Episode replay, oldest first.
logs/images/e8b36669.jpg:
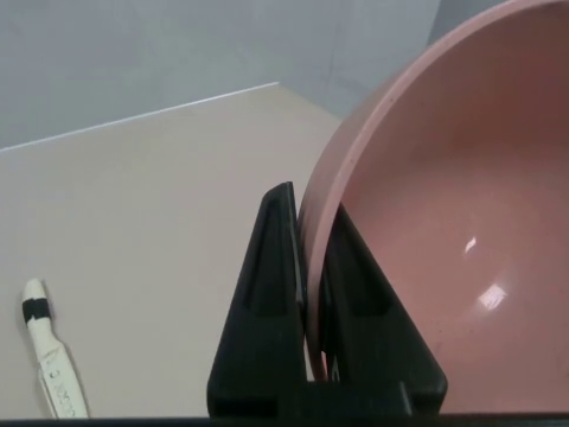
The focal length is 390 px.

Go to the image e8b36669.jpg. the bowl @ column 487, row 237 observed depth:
15.7 centimetres.
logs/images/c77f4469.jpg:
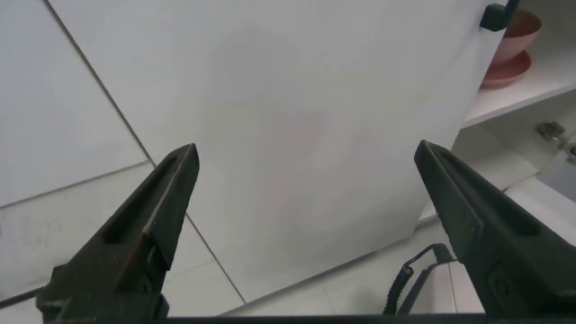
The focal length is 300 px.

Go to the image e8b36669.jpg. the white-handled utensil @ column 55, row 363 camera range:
31.5 centimetres.
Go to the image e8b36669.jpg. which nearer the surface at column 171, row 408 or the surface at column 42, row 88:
The surface at column 171, row 408.
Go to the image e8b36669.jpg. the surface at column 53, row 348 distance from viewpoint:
32.4 centimetres.
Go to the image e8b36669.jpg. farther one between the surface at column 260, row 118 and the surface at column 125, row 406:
The surface at column 260, row 118.
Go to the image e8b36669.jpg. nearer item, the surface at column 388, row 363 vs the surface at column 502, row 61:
The surface at column 388, row 363.
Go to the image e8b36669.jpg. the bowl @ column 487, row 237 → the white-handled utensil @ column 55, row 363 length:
33.8 centimetres.
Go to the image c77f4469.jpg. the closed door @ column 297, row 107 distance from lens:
27.3 centimetres.
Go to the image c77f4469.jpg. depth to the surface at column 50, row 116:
19.9 centimetres.
